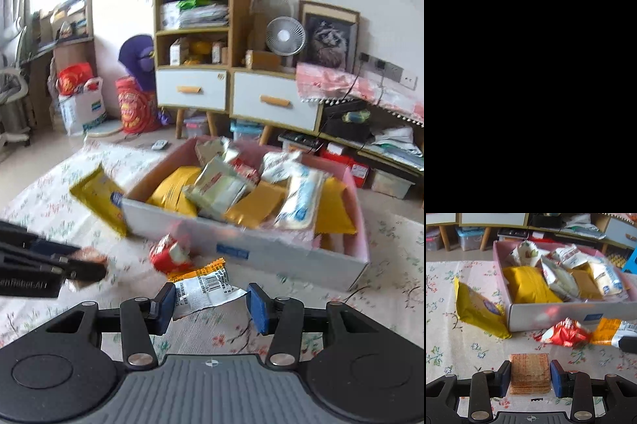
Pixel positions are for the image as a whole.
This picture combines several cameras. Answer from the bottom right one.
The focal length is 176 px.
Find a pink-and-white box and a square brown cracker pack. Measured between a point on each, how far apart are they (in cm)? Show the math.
Pink-and-white box: pixel (574, 312), depth ≈ 22.8 cm
Square brown cracker pack: pixel (529, 366), depth ≈ 13.9 cm
Offset across the image ≈ 7.6 cm
Depth offset = 22.8 - 13.9 = 8.9 cm
Total distance = √(offset across the image² + depth offset²) = √(7.6² + 8.9²) = 11.7 cm
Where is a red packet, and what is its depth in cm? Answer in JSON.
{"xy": [564, 334], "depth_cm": 20.6}
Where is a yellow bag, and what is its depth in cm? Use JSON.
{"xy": [477, 309], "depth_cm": 18.2}
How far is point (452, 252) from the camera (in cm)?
95.8
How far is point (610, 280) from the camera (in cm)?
26.5
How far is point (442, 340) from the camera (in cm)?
20.3
